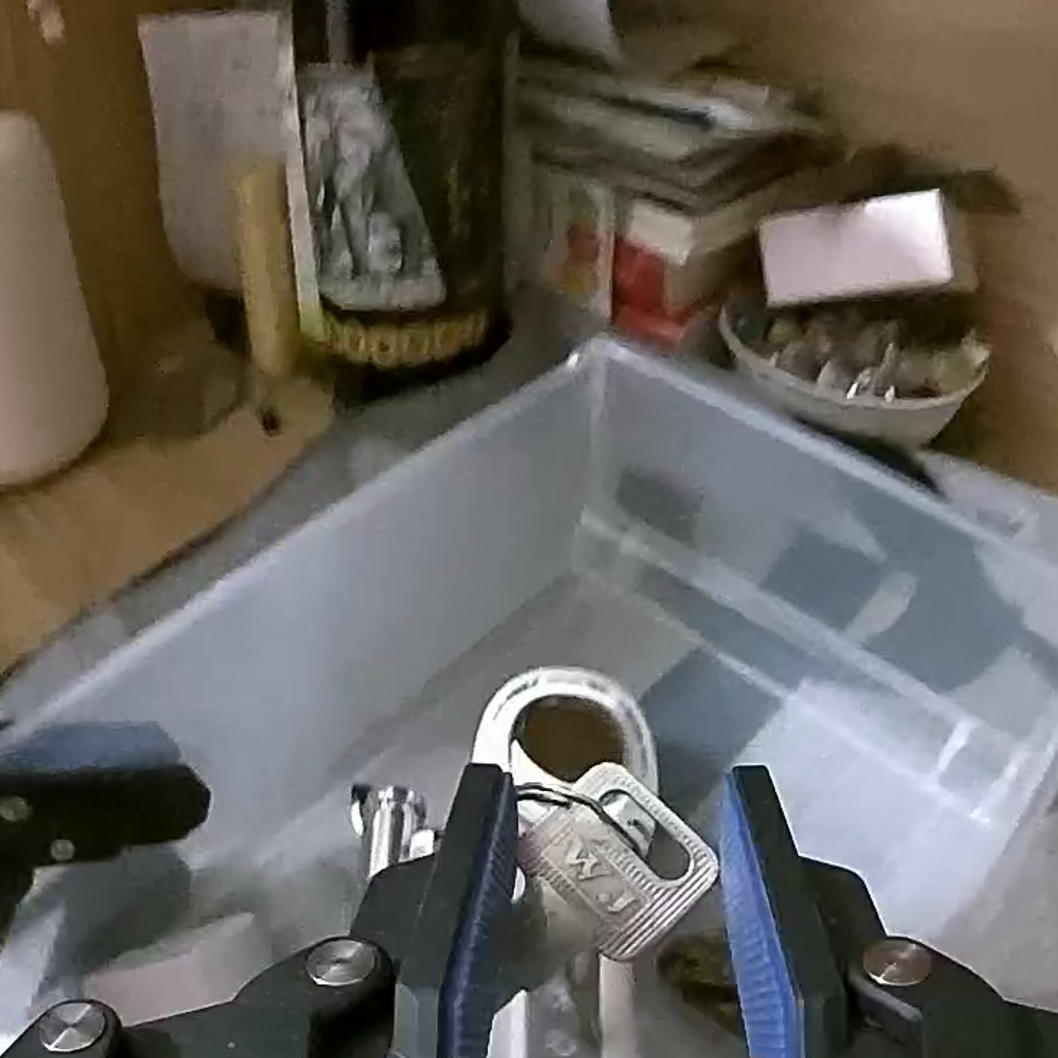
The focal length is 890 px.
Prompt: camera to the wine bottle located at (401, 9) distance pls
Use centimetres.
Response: 22.6cm

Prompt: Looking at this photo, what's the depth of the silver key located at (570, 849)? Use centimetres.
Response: 11.7cm

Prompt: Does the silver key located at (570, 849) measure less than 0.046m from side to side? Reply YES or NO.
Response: YES

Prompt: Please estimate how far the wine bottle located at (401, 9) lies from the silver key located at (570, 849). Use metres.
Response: 0.244m

